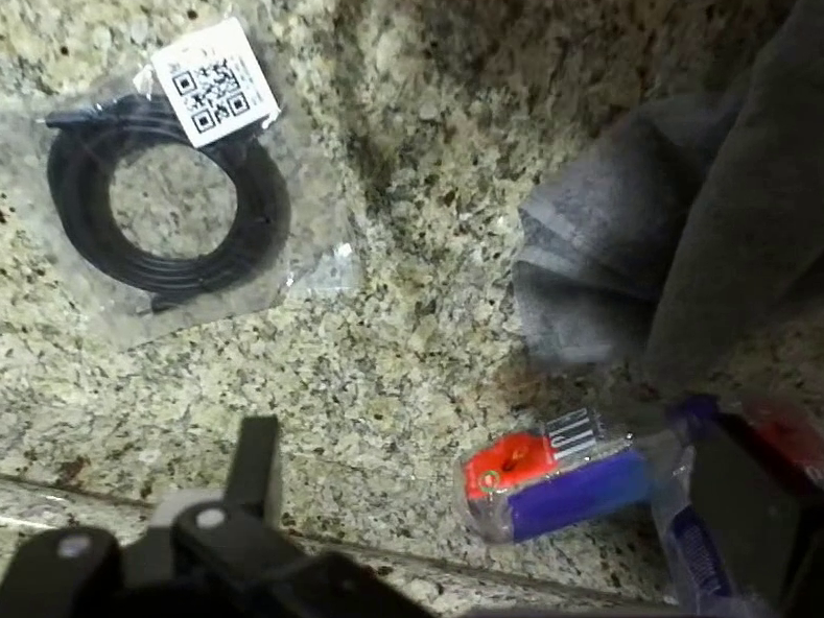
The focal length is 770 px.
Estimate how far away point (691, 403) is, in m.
0.51
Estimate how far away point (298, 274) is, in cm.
47.8
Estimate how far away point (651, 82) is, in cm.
40.3
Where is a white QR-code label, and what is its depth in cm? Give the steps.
Location: (207, 69)
Edges: (171, 104), (258, 63)
Size in pixels = sqrt((258 - 171)^2 + (104 - 63)^2) = 96 px
True size: about 5.0 cm
Distance from the camera = focal length * true size / size in pixels = 770 * 5.0 / 96 = 40.1 cm
